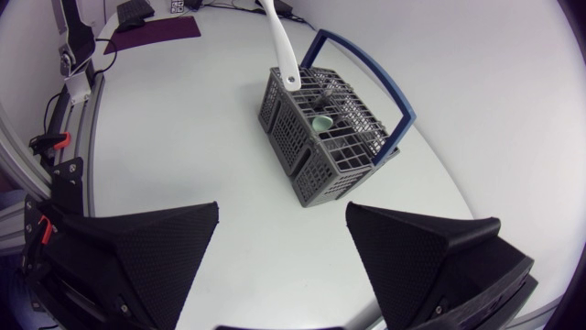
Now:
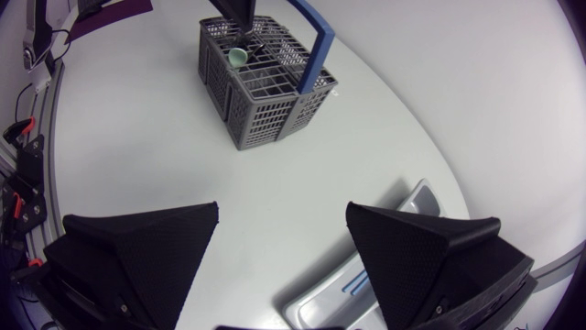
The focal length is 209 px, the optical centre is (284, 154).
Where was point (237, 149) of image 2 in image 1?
[302, 207]
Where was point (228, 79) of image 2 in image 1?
[307, 141]
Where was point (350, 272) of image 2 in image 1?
hidden
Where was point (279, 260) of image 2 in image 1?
[334, 308]
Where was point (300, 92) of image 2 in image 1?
[375, 164]
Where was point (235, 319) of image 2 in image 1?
out of view
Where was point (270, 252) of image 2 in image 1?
[327, 302]
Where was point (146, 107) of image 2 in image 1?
[204, 149]
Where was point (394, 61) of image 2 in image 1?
[431, 116]
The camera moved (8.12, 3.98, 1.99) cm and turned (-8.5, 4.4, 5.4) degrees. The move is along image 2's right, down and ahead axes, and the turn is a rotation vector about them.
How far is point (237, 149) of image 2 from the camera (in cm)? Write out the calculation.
Match in image 1: (302, 207)
Lens distortion: small
Corrected for the turn = (302, 207) rotated by (8.5, -4.4, -5.4) degrees = (289, 174)
Disparity in x = 289 - 237 = 52 px
Pixels from centre = 289 - 284 = 5 px
Depth = (focal length * move right - pixels from centre * move ahead) / disparity = (209 * 8.12 - 5 * 1.99) / 52 = (1697.08 - 9.95) / 52 = 1687.13 / 52 = 32.4 cm
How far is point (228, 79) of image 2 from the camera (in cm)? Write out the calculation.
Match in image 1: (307, 141)
Lens distortion: too large to triangulate
Estimated depth: about 26.1 cm
